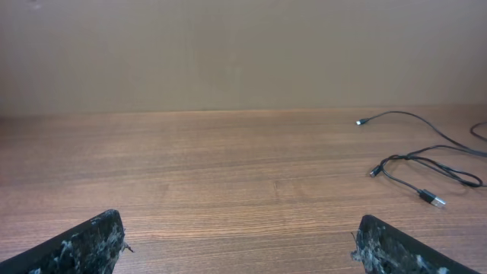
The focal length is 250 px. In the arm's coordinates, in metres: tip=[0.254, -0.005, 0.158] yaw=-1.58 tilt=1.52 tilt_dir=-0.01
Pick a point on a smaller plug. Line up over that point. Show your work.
Smaller plug: pixel (427, 195)
Where the gripper would land: below the image
Error right in the image ≈ 0.257 m
Error up in the image ≈ 0.194 m
Image right, in the arm's axes = (cos(yaw), sin(yaw)) = (cos(-1.58), sin(-1.58)) = (-0.009, -1.000)
Image up, in the arm's axes = (-sin(yaw), cos(yaw)) = (1.000, -0.009)
Move = error right × image right + error up × image up = 0.257 × (-0.009, -1.000) + 0.194 × (1.000, -0.009) = (0.192, -0.259) m
Target = tip + move = (0.254, -0.005) + (0.192, -0.259) = (0.446, -0.264) m
Length of the move = √(0.192² + (-0.259)²) = 0.322 m
Already lined up (within 0.02 m)? 0.322 ≥ 0.02, so no
